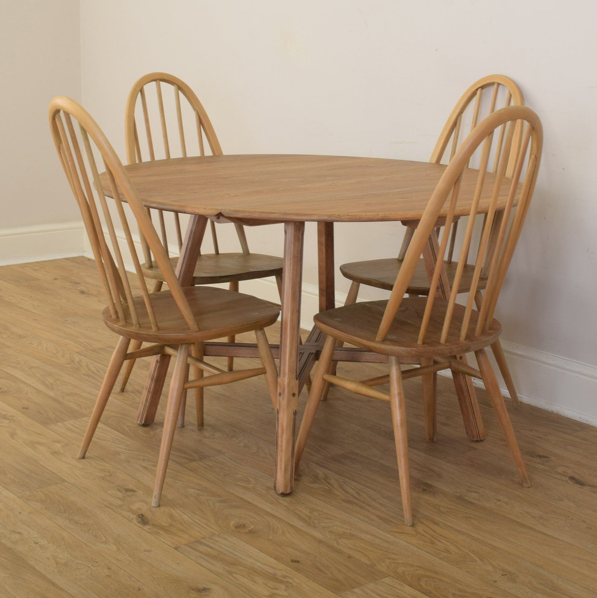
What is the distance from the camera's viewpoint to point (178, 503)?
1817 mm

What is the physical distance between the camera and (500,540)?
1706 millimetres

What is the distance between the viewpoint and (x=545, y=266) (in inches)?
96.2

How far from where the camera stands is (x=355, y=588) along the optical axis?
1.51 metres

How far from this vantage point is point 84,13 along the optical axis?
4.12 m

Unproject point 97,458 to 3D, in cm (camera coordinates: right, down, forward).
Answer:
(-53, 42, 203)

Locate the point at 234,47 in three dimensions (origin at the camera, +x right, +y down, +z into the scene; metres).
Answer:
(-0.28, -1.10, 3.32)

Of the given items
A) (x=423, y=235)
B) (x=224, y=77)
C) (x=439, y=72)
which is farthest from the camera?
(x=224, y=77)

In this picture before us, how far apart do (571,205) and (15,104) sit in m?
2.96

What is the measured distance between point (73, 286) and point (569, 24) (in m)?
2.52

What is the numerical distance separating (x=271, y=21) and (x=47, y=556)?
232 cm

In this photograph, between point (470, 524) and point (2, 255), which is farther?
point (2, 255)

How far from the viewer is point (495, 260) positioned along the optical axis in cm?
175

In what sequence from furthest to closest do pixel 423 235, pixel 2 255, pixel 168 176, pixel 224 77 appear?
pixel 2 255 → pixel 224 77 → pixel 168 176 → pixel 423 235

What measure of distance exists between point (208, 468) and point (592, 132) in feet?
4.82

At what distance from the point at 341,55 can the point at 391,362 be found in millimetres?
1557

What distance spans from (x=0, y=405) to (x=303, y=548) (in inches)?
46.2

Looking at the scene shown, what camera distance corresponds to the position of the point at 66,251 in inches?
170

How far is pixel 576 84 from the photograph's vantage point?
7.42ft

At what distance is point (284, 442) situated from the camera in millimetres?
1862

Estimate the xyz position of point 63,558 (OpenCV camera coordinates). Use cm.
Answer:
(-49, 54, 158)

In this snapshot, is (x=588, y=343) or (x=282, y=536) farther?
(x=588, y=343)

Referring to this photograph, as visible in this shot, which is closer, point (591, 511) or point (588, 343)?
point (591, 511)
